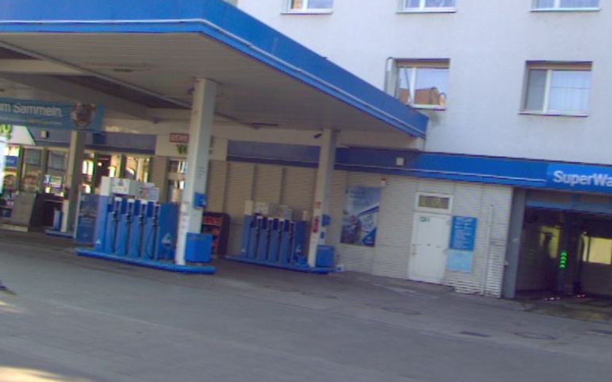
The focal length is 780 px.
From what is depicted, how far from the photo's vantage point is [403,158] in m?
23.3

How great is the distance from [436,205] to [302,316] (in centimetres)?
1102

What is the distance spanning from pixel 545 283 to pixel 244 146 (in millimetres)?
12034

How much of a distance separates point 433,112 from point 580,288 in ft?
32.6

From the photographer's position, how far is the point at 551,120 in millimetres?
21357

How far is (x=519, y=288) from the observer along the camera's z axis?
2467 centimetres

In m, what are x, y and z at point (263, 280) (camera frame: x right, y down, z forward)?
(-1.01, 2.08, 18.67)

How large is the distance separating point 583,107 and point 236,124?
1113 cm

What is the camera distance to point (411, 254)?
2310 cm

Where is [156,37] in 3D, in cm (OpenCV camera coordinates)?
(-271, -268, 1475)

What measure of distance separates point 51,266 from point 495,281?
1211cm

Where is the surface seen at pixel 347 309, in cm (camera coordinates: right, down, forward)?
(81, 219, 1484)

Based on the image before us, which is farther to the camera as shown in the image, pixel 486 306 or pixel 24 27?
pixel 486 306

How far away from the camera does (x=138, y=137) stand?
28.3m

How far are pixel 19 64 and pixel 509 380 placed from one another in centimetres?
1692

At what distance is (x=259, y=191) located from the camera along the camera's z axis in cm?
2590

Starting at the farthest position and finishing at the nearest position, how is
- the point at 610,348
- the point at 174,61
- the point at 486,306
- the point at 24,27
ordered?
the point at 486,306, the point at 174,61, the point at 24,27, the point at 610,348

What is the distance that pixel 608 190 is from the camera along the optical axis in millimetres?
20310

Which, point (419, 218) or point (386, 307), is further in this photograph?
point (419, 218)

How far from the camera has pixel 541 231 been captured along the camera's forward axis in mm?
26840

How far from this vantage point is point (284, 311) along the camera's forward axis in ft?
42.8

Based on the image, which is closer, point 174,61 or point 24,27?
point 24,27

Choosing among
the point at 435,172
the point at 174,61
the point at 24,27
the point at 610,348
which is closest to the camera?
the point at 610,348
